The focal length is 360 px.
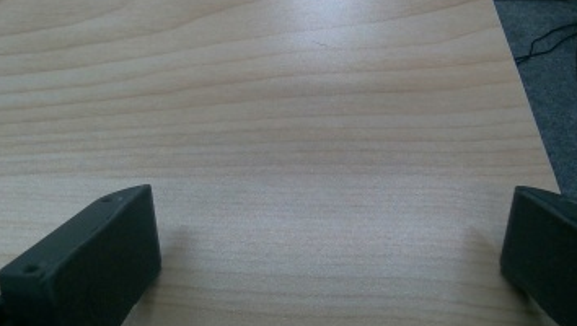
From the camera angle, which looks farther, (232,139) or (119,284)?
(232,139)

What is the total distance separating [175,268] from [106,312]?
3.2 centimetres

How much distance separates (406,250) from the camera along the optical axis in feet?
0.320

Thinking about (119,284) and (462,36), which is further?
(462,36)

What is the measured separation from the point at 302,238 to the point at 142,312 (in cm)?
4.6

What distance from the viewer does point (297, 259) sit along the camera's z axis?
0.097m

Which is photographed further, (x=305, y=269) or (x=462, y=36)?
(x=462, y=36)

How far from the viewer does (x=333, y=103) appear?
12.2 cm

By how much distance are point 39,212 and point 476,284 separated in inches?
4.95

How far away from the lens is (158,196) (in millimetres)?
107

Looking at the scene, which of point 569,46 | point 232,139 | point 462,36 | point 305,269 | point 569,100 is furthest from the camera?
point 569,46

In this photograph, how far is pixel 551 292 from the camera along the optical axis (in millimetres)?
68

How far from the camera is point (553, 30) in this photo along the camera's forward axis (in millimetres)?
1090

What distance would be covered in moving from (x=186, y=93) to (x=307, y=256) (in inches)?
2.77

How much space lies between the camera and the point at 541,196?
0.238 ft

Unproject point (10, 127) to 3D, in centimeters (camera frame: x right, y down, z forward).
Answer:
(-9.2, -1.2, 12.0)

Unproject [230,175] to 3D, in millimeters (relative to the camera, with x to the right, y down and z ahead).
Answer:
(-18, 4, 110)

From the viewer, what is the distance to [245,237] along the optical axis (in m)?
0.101

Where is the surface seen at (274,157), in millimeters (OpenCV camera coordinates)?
(-4, -2, 113)

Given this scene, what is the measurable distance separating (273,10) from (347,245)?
0.100 m

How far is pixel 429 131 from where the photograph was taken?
0.381 ft

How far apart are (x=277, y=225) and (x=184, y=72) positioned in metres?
0.068

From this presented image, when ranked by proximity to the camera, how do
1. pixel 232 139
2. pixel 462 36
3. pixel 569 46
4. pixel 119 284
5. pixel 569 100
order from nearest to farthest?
1. pixel 119 284
2. pixel 232 139
3. pixel 462 36
4. pixel 569 100
5. pixel 569 46
